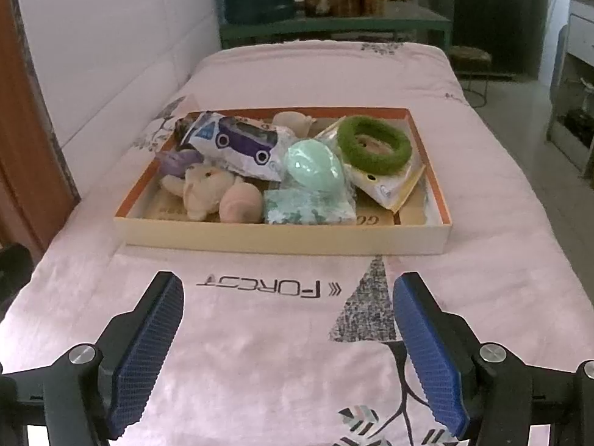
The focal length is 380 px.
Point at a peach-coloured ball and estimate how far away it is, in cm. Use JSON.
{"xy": [240, 205], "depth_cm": 32.7}
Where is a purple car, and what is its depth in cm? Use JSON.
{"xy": [237, 143], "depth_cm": 36.8}
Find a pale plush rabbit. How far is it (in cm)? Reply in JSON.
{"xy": [203, 191], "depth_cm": 35.1}
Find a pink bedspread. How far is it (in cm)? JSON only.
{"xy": [274, 371], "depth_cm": 23.0}
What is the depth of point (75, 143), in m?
0.409
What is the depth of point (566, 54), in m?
1.233
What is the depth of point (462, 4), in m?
1.915
